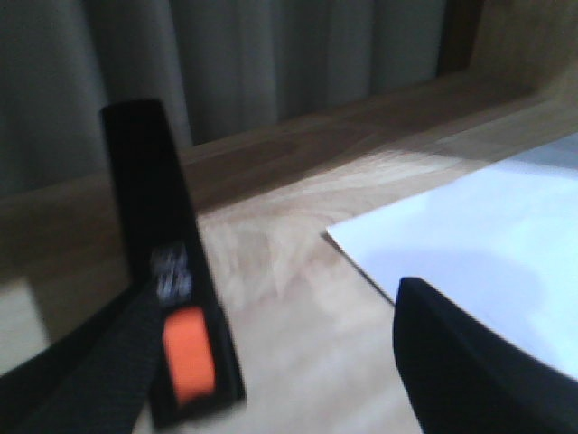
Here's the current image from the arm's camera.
Along the approach axis only, how far from the fingertips to the paper at pixel 489,235?
16.3 cm
What's the distance between the gripper's fingertips and the stapler at pixel 172,299?
10.0 cm
Which way is the paper at pixel 489,235 from the fingertips, left or right, and how far?
14.4 cm to the right
